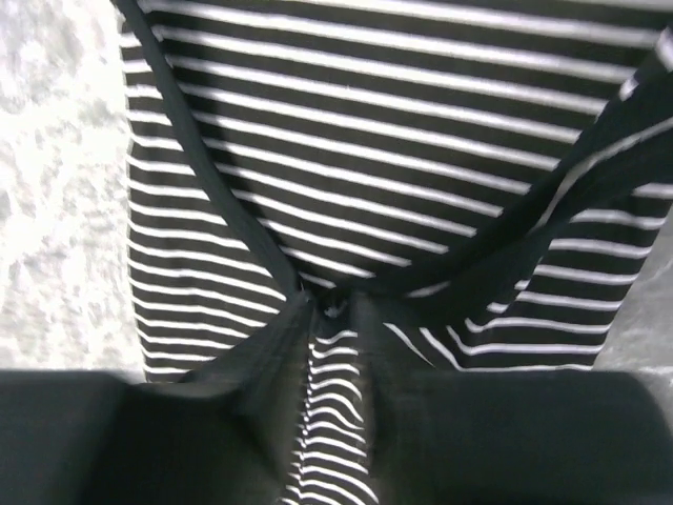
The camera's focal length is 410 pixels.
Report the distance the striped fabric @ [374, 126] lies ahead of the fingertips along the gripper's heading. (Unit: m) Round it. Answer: Roughly 0.04 m.
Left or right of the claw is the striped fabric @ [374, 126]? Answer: Right!
